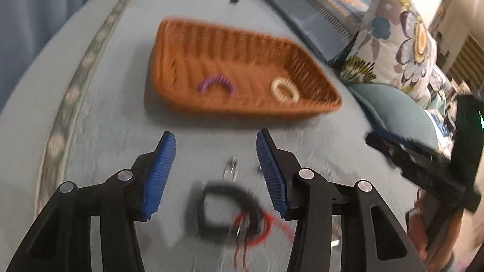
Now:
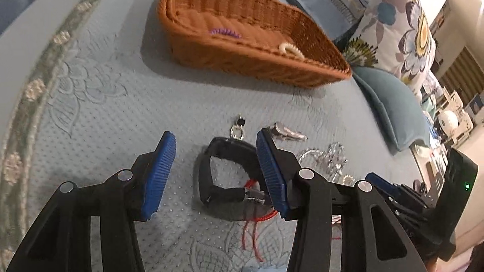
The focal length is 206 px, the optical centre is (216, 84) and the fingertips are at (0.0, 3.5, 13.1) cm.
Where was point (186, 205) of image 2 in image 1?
[184, 236]
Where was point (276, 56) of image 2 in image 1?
[262, 107]
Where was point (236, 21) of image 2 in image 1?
[231, 62]
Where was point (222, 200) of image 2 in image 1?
[216, 230]
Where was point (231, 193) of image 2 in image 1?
[224, 224]
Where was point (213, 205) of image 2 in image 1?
[206, 236]
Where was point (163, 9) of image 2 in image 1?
[156, 76]
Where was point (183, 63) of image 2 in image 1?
[182, 112]
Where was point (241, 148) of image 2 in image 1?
[232, 189]
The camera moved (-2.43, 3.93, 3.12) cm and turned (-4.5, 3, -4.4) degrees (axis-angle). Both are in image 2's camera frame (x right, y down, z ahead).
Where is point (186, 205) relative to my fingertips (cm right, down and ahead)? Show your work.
Same point in image 1: (184, 236)
Lens distortion: too large to triangulate
Depth by eye ≈ 13.6 cm
Right of the camera ≈ -2.3 cm
Down from the camera ≈ 9.3 cm
Offset = (right, down, depth) - fingertips = (-2.3, 9.3, 13.6) - (0.0, 3.5, 13.1) = (-2.3, 5.8, 0.5) cm
Would closing now pinch that exact spot? no
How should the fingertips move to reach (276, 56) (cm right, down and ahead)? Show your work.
Same point in image 1: (262, 107)
Lens distortion: small
With the camera's turn undone = (262, 107) rotated by (4.5, -3, 4.4) degrees = (249, 94)
Shift in y = 94 - 56 = 38 px
Pixels from centre = 94 - 84 = 10 px
Depth = (focal length · move down - pixels from centre · move ahead) / shift = (206 · 3.93 - 10 · 3.12) / 38 = (809.58 - 31.2) / 38 = 778.38 / 38 = 20.5 cm
Right of the camera ≈ 6.2 cm
Down from the camera ≈ -2.8 cm
Offset = (right, down, depth) - fingertips = (6.2, -2.8, 20.5) - (0.0, 3.5, 13.1) = (6.2, -6.3, 7.4) cm
Would closing now pinch that exact spot? no
